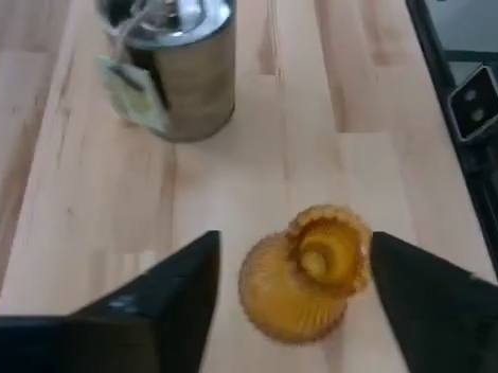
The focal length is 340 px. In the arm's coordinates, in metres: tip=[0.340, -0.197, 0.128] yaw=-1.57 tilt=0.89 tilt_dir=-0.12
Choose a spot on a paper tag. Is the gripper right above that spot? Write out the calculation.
Paper tag: pixel (127, 83)
Spot straight below the gripper: (256, 317)
Offset right in the image ≈ -0.083 m
Offset up in the image ≈ 0.113 m
Image right, in the arm's axes = (cos(yaw), sin(yaw)) = (cos(-1.57), sin(-1.57)) = (0.001, -1.000)
Image up, in the arm's axes = (-sin(yaw), cos(yaw)) = (1.000, 0.001)
Move = offset right × image right + offset up × image up = -0.083 × (0.001, -1.000) + 0.113 × (1.000, 0.001) = (0.113, 0.083) m
Goal = tip + move = (0.340, -0.197) + (0.113, 0.083) = (0.453, -0.114) m
Distance to move = √(0.113² + 0.083²) = 0.140 m
Lined up (within 0.02 m)? 0.140 ≥ 0.02, so no
